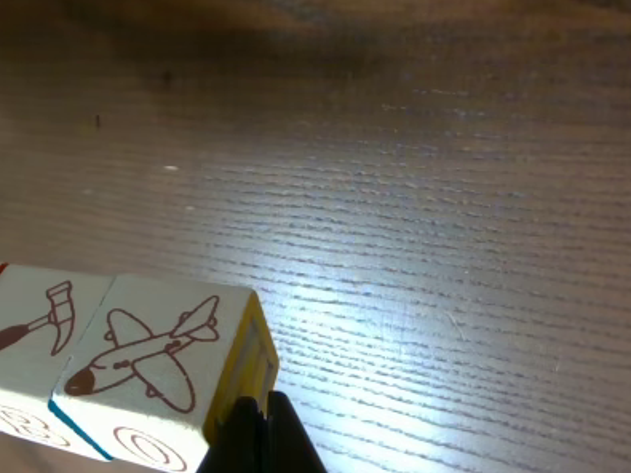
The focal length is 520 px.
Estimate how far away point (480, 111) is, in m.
0.162
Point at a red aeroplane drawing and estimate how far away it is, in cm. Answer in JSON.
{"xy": [141, 358], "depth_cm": 9.4}
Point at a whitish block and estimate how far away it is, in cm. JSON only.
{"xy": [173, 353], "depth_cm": 9.3}
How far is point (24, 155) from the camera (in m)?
0.232
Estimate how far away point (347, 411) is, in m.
0.210
